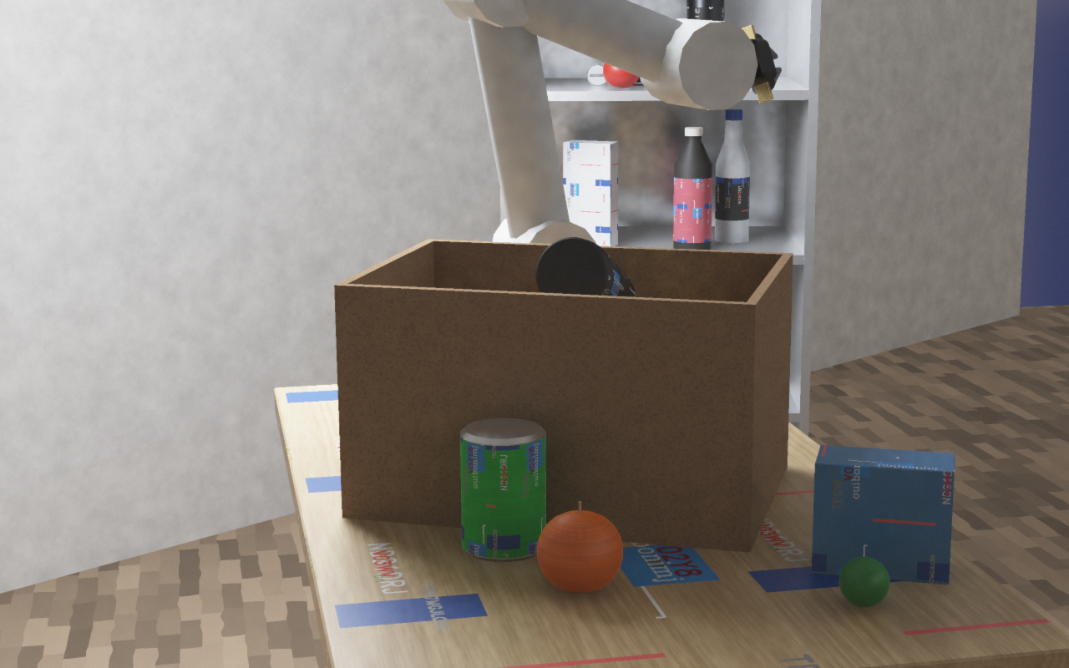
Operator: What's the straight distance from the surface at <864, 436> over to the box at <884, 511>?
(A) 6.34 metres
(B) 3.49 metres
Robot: (B)
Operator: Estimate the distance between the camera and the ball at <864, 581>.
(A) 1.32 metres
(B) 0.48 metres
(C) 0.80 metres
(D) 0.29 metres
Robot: (A)
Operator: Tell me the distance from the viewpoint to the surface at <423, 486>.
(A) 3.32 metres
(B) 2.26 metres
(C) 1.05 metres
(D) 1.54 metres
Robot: (D)
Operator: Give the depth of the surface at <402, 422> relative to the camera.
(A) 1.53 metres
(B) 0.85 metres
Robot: (A)
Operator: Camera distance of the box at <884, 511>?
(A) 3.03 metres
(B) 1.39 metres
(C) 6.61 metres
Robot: (B)
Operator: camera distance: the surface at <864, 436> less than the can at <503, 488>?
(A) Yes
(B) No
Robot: (B)
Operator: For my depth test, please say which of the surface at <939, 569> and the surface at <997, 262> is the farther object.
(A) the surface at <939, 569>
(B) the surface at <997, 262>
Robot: (B)
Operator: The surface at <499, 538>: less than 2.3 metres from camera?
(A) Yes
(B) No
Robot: (A)
